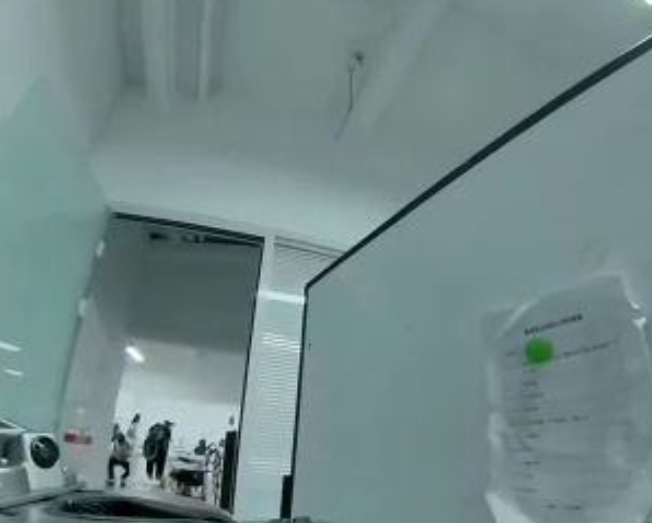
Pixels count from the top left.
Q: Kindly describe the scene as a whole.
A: The scene is an indoor space with pale walls and a pale ceiling, seen at a tilt. A large dark-edged panel bearing a printed sheet with a green dot fills the right side, while a doorway on the left opens onto a bright room with several people in the distance. A pale device with a round dark feature sits at the lower left.
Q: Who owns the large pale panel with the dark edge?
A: The photo cannot tell.
Q: Tell me if the surface at (548, 454) is farther away than the surface at (95, 263).
A: No
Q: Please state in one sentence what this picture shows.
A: The picture shows a tilted view of an indoor space, with a printed sheet on a large pale panel at the right and an open doorway at the left through which people are visible in a bright room.
